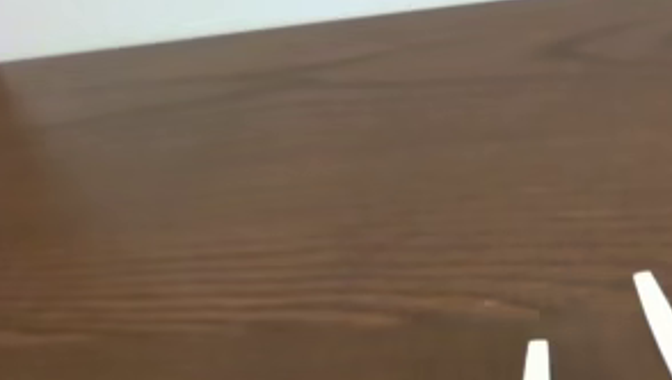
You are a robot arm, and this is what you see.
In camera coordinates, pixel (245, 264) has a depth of 404mm.
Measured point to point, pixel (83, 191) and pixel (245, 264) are 161mm apart.
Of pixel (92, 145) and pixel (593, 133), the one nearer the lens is pixel (593, 133).
